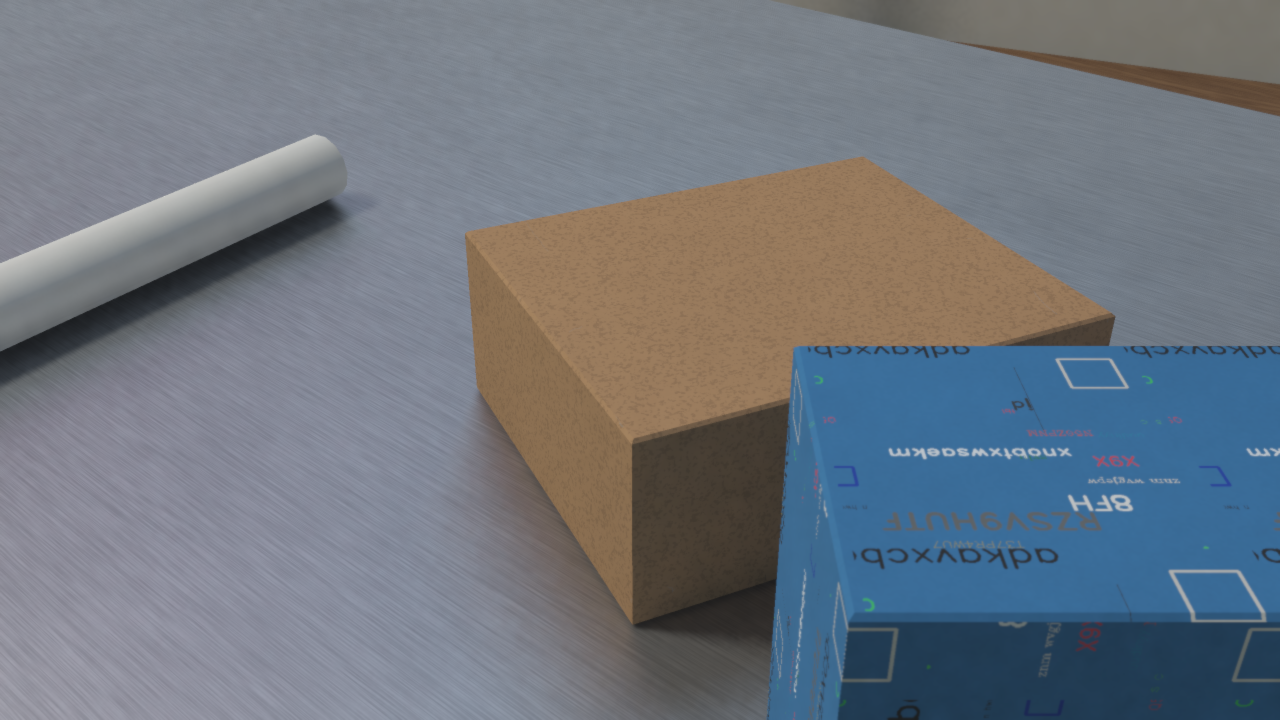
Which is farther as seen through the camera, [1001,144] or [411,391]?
[1001,144]

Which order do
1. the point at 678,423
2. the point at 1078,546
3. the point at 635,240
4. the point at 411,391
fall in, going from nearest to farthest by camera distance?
the point at 1078,546
the point at 678,423
the point at 635,240
the point at 411,391

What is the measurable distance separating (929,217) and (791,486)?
6.54 inches

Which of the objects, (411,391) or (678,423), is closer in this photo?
(678,423)

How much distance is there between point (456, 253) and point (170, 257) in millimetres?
97

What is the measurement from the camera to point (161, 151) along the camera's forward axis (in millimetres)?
544

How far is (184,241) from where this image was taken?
1.433ft

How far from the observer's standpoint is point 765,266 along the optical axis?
338 millimetres

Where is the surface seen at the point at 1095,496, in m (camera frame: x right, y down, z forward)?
(0.064, 0.019, 0.181)

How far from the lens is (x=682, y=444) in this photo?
276 mm

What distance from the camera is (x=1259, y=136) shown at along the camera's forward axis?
559 mm

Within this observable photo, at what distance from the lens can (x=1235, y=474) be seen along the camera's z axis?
0.18 m

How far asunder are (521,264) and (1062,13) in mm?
3309

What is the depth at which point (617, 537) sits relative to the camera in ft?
0.96

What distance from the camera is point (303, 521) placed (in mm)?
330

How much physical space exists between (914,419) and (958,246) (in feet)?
0.53

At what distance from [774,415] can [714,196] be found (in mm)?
111

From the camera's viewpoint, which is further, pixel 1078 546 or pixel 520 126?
pixel 520 126

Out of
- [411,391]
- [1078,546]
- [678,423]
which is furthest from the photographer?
[411,391]

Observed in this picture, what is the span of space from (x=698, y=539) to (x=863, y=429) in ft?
0.34

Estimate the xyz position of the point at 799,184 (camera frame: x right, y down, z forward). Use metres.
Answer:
(0.048, -0.053, 0.384)

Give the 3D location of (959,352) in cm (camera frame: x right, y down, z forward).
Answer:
(5.4, -0.1, 21.5)

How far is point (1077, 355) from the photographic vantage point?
0.21 m
